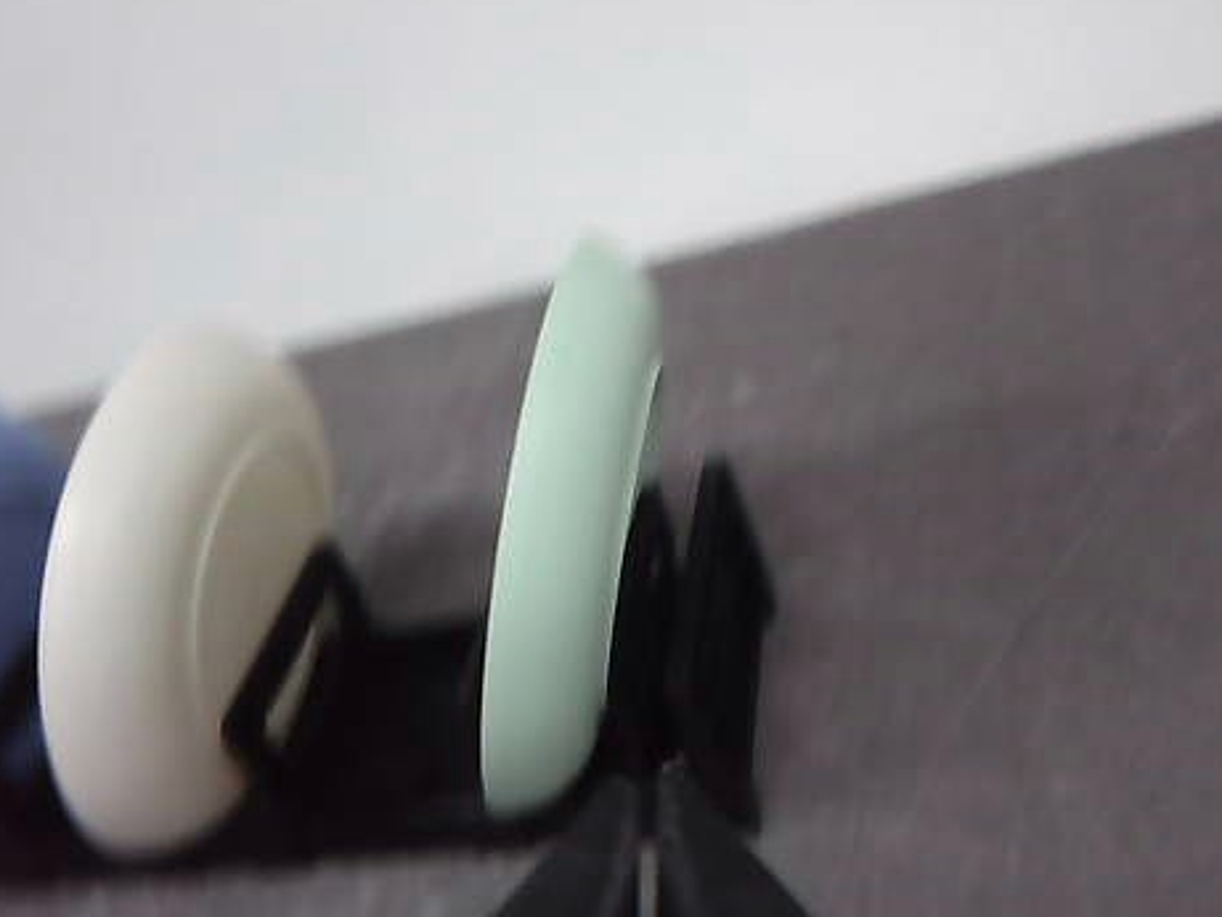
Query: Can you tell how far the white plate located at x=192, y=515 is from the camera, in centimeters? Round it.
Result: about 39 cm
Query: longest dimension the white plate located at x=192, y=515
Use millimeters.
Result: about 180 mm
